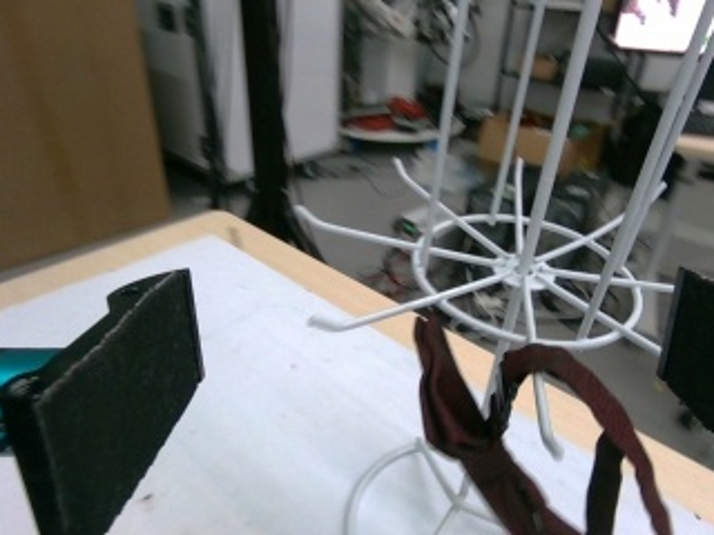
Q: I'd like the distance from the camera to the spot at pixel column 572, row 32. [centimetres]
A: It's roughly 263 cm from the lens.
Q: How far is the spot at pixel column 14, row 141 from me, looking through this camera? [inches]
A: Depth: 61 in.
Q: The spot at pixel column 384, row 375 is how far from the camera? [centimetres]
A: About 43 cm from the camera.
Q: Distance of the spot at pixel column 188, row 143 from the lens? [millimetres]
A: That's 2229 mm.
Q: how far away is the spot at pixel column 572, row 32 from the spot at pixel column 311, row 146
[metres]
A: Best guess: 1.59 m.
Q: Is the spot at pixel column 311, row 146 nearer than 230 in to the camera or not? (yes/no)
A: yes
